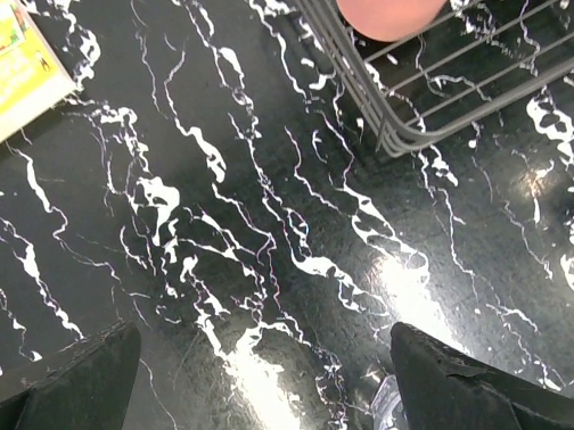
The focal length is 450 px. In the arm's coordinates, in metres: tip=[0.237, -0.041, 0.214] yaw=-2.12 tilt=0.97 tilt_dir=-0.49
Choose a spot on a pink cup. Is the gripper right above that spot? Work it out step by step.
Pink cup: pixel (383, 19)
Spot straight below the gripper: (291, 325)
Gap right in the image ≈ 0.065 m
Gap up in the image ≈ 0.216 m
Image right, in the arm's axes = (cos(yaw), sin(yaw)) = (cos(-2.12), sin(-2.12)) = (-0.522, -0.853)
Image up, in the arm's axes = (-sin(yaw), cos(yaw)) = (0.853, -0.522)
Move = gap right × image right + gap up × image up = 0.065 × (-0.522, -0.853) + 0.216 × (0.853, -0.522) = (0.150, -0.168) m
Goal = tip + move = (0.237, -0.041) + (0.150, -0.168) = (0.387, -0.209) m
Distance to move = √(0.150² + (-0.168)²) = 0.225 m
Lined up (within 0.02 m)? 0.225 ≥ 0.02, so no
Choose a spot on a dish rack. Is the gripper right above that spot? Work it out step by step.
Dish rack: pixel (490, 51)
Spot straight below the gripper: (291, 325)
Gap right in the image ≈ 0.160 m
Gap up in the image ≈ 0.223 m
Image right, in the arm's axes = (cos(yaw), sin(yaw)) = (cos(-2.12), sin(-2.12)) = (-0.522, -0.853)
Image up, in the arm's axes = (-sin(yaw), cos(yaw)) = (0.853, -0.522)
Move = gap right × image right + gap up × image up = 0.160 × (-0.522, -0.853) + 0.223 × (0.853, -0.522) = (0.107, -0.253) m
Goal = tip + move = (0.237, -0.041) + (0.107, -0.253) = (0.344, -0.294) m
Distance to move = √(0.107² + (-0.253)²) = 0.275 m
Lined up (within 0.02 m)? 0.275 ≥ 0.02, so no
